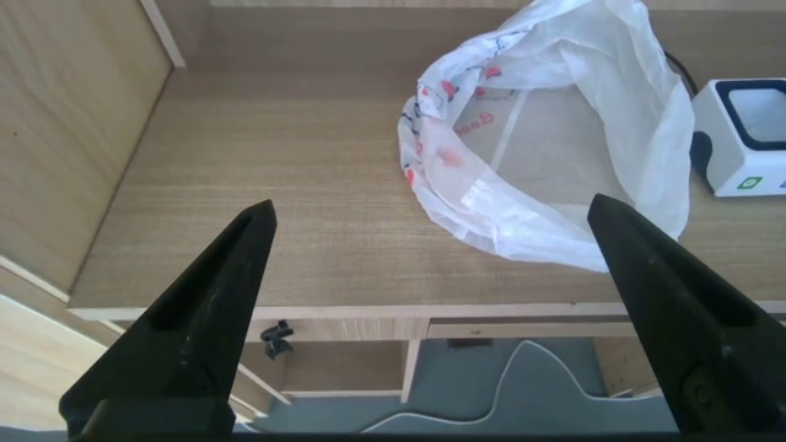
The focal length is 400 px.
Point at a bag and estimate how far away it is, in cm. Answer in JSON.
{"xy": [547, 120], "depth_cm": 45.9}
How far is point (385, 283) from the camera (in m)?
0.351
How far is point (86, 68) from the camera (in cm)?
34.9
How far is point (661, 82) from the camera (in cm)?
36.6
